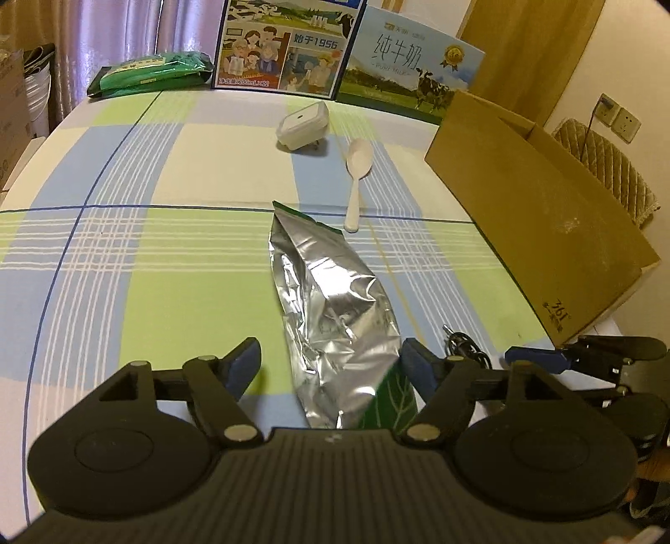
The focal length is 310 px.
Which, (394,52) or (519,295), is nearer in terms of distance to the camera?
(519,295)

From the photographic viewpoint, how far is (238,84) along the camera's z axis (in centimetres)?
45.3

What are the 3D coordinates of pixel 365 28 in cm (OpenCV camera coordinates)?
(5.5, -40.5, 41.5)

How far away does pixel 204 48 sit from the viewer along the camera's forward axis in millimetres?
1030

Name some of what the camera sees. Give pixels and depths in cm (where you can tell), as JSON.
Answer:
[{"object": "silver foil bag", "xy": [331, 301]}, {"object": "green packet", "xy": [151, 73], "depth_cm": 37.3}, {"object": "open cardboard box", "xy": [536, 218], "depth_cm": 28.2}, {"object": "white spoon", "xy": [358, 168], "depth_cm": 37.0}, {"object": "checked tablecloth", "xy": [126, 251], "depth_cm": 21.3}, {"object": "cable", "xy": [465, 350]}]

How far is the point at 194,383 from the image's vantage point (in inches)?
3.17

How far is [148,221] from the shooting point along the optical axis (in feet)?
0.782

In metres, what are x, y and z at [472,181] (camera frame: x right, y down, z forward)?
(0.181, -0.112, 0.368)

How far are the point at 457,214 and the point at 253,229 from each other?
0.259 meters

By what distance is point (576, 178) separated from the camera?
381 millimetres

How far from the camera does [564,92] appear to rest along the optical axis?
28.30 inches

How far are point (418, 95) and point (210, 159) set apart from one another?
0.438 metres

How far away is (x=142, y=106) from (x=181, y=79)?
0.300 feet

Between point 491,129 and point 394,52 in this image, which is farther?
point 394,52

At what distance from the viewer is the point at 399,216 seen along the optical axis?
1.110ft

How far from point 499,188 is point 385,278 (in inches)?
7.60

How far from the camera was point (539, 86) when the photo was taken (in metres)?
0.701

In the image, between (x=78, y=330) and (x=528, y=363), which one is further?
(x=78, y=330)
